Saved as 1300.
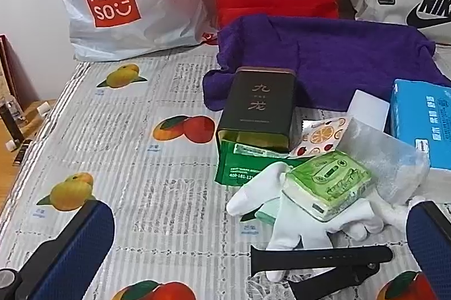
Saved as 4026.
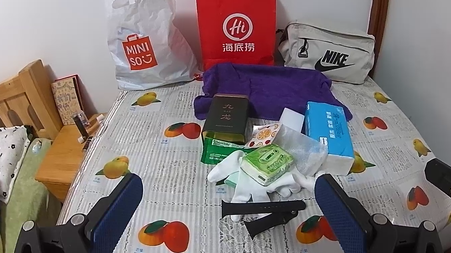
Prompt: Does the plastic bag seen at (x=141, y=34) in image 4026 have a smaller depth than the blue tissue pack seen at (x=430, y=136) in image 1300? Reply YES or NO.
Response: NO

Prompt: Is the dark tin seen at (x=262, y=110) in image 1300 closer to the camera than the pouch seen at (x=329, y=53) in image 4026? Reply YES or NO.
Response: YES

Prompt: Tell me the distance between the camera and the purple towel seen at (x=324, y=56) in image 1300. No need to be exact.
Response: around 0.58 meters

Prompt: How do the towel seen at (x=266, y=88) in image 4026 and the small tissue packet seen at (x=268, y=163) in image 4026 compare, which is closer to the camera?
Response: the small tissue packet

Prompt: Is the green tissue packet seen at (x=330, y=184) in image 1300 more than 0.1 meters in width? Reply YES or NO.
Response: NO

